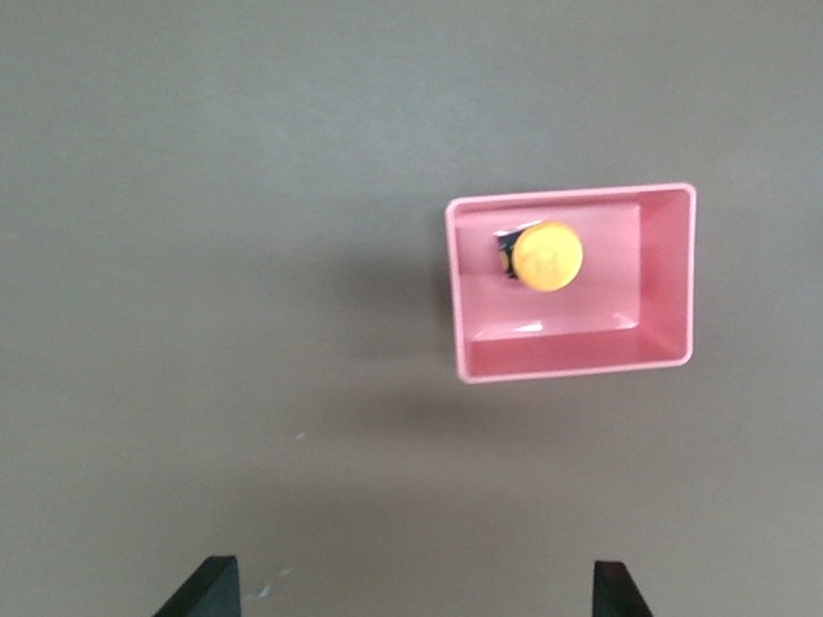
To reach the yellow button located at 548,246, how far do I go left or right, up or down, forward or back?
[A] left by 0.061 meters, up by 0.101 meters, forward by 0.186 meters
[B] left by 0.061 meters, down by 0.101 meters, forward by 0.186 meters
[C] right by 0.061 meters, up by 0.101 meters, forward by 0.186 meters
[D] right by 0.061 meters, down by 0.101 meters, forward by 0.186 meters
C
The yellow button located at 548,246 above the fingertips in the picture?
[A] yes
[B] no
A
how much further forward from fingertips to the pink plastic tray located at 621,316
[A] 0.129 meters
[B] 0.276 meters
B
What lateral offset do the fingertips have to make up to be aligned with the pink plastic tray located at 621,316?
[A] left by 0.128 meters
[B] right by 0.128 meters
B
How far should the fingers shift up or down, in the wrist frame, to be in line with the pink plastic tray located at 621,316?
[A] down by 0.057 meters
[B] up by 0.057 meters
B
